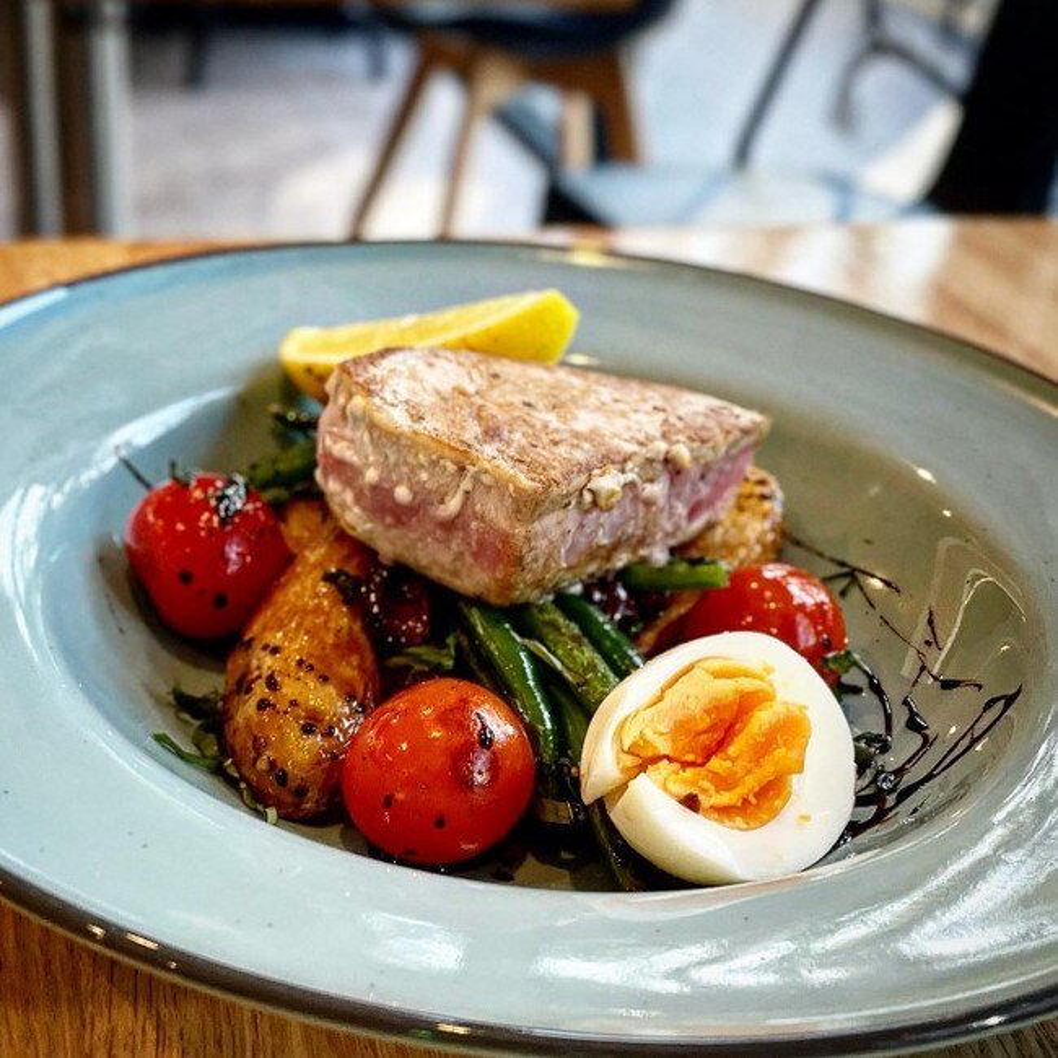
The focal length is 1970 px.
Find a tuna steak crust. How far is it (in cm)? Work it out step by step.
Pixel: (523, 466)
Edges: (321, 459), (741, 476)
Size in pixels = √((741 − 321)² + (476 − 459)²) = 420 px
Physical size ≈ 8.2 cm
Distance = focal length × physical size / size in pixels = 1970 × 8.2 / 420 = 38.5 cm
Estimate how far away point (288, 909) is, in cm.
28.7
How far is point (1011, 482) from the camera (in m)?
0.41
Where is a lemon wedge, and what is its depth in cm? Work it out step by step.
Pixel: (446, 329)
Edges: (280, 355), (577, 316)
Size in pixels = √((577 − 280)² + (355 − 316)²) = 300 px
Physical size ≈ 6.5 cm
Distance = focal length × physical size / size in pixels = 1970 × 6.5 / 300 = 42.7 cm
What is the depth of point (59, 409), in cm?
40.0
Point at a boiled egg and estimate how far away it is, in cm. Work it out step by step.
Pixel: (725, 759)
Edges: (585, 739), (855, 782)
Size in pixels = √((855 − 585)² + (782 − 739)²) = 273 px
Physical size ≈ 4.7 cm
Distance = focal length × physical size / size in pixels = 1970 × 4.7 / 273 = 33.9 cm
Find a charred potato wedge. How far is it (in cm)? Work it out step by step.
Pixel: (301, 679)
Edges: (279, 813), (334, 526)
Size in pixels = √((334 − 279)² + (813 − 526)²) = 292 px
Physical size ≈ 5.3 cm
Distance = focal length × physical size / size in pixels = 1970 × 5.3 / 292 = 35.8 cm
